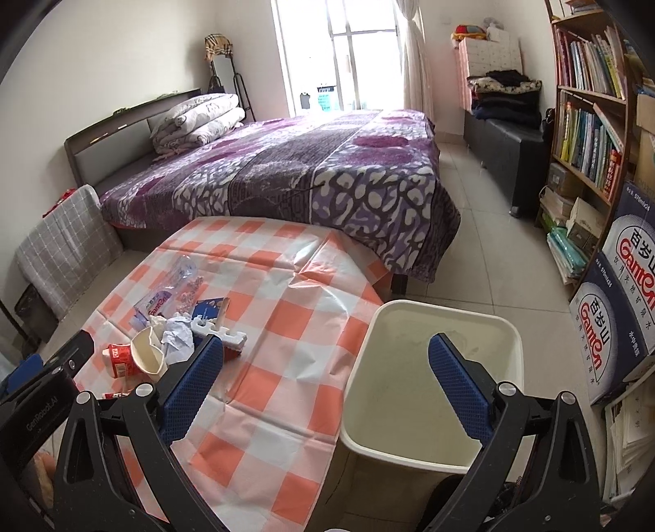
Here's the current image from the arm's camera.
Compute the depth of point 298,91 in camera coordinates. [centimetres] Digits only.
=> 234.3
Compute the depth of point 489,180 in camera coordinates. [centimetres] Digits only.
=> 130.4
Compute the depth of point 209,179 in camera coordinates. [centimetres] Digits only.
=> 72.8
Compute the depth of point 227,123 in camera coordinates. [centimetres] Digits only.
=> 168.4
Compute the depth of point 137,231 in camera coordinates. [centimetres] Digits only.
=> 103.3
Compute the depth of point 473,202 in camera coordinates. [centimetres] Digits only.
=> 110.6
